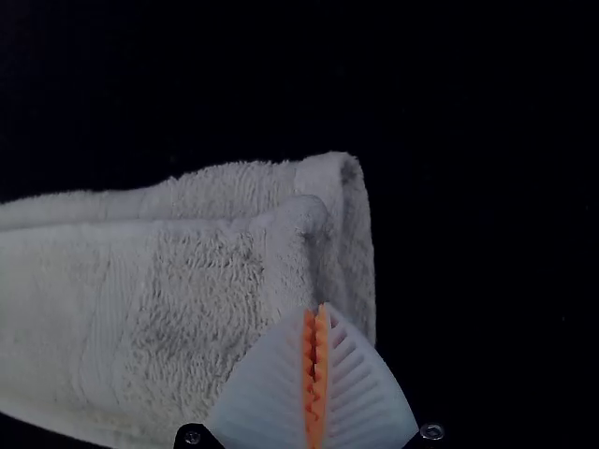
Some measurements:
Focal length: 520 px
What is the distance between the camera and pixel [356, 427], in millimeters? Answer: 105mm
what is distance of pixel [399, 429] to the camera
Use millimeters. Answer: 104mm
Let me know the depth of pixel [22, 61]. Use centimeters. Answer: 27.5cm
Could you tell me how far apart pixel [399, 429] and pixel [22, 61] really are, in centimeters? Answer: 31.3cm
